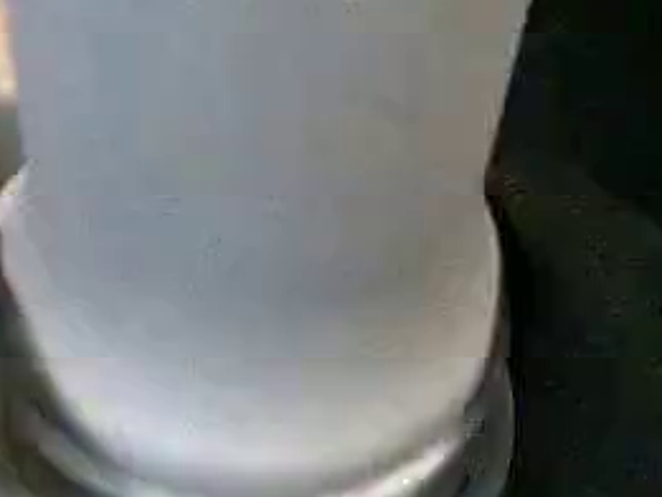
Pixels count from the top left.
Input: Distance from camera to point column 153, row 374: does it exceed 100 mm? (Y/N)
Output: N
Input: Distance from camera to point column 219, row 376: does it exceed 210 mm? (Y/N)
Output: N
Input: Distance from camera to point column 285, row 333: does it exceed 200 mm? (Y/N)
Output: N
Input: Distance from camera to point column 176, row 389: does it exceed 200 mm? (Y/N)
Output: N
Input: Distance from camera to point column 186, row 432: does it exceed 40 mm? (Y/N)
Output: Y
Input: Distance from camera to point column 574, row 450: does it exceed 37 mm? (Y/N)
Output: Y
